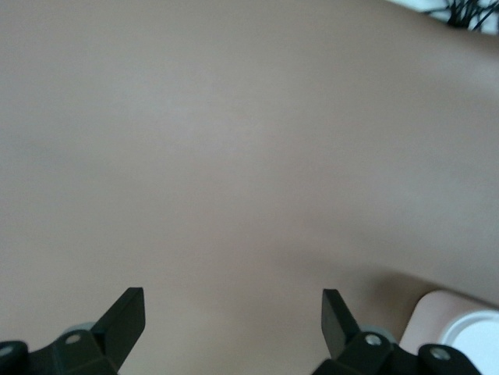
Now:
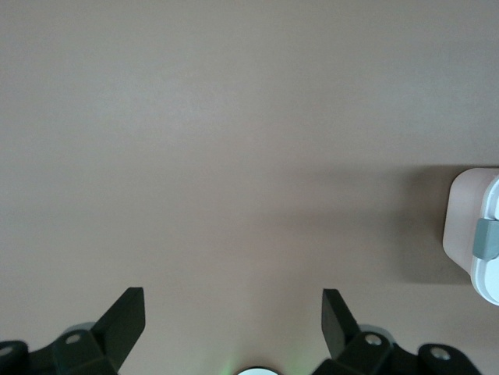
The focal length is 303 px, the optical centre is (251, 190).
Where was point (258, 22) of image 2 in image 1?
[279, 81]
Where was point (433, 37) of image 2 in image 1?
[440, 151]
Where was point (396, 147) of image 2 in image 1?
[375, 243]
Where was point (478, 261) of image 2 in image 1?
out of view
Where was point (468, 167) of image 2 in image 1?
[439, 288]
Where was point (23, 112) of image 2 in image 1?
[29, 88]
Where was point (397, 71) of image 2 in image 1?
[397, 171]
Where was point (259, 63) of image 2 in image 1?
[267, 119]
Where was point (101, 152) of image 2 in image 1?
[89, 151]
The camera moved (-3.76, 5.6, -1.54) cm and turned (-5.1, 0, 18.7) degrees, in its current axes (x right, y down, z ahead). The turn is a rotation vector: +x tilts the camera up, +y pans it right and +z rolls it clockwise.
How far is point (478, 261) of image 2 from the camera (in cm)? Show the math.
Same point in image 1: out of view, so can't triangulate
Depth by eye ≈ 48.6 cm
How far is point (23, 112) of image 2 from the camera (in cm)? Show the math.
Same point in image 1: (29, 88)
Lens distortion: small
Corrected for the turn = (29, 88) rotated by (5.1, 0, -18.7) degrees = (-2, 137)
Parallax in x = -2 - 23 = -25 px
Pixels from centre = -2 - 251 = -253 px
Depth = (focal length · move right - pixels from centre · move ahead) / parallax = (303 · (-3.76) - (-253) · (-1.54)) / (-25) = (-1139.28 - 389.62) / (-25) = -1528.9 / (-25) = 61.2 cm
